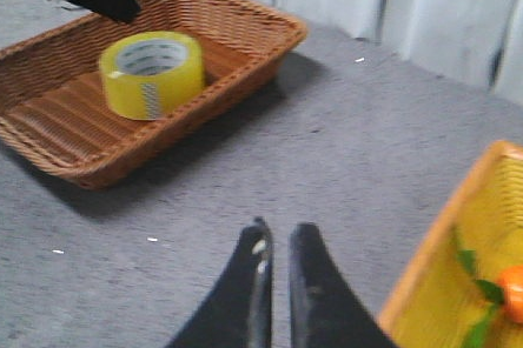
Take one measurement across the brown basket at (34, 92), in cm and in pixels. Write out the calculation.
Physical span ~ 33.9 cm
Opposite edges: (2, 140), (290, 16)
Apparent span = sqrt((290 - 2)**2 + (140 - 16)**2) = 314 px
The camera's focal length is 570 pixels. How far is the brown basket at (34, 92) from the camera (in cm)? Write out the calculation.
Depth = focal length * physical span / apparent span = 570 * 33.9 / 314 = 61.5 cm
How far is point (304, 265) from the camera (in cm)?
9.4
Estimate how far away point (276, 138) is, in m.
0.617
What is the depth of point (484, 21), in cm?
62.5
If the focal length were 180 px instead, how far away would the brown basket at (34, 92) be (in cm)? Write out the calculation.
Depth = focal length * physical span / apparent span = 180 * 33.9 / 314 = 19.4 cm
